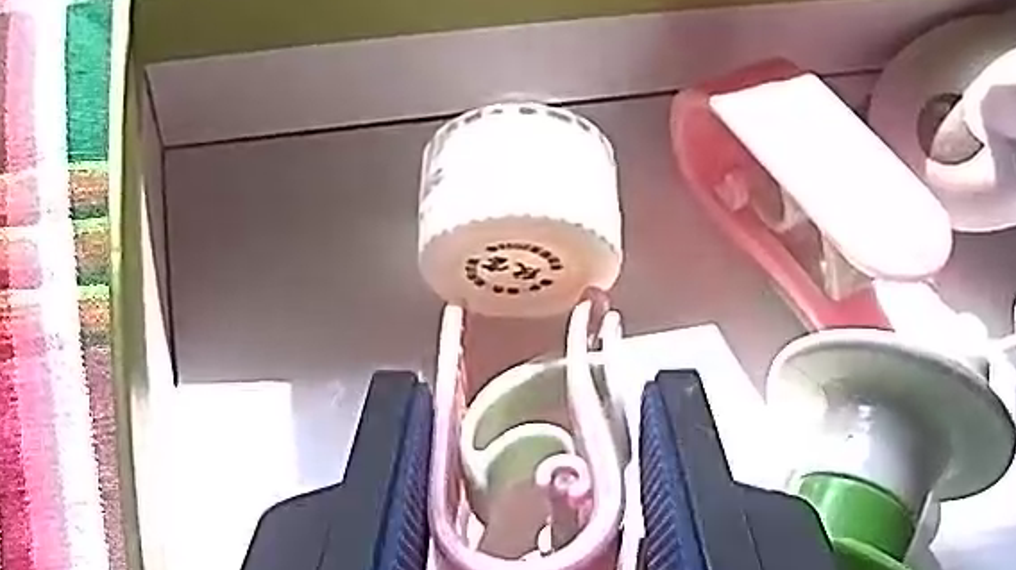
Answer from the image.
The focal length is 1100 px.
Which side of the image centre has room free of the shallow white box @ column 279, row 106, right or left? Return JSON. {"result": "right"}
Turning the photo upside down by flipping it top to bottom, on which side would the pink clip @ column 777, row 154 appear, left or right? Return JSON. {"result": "right"}
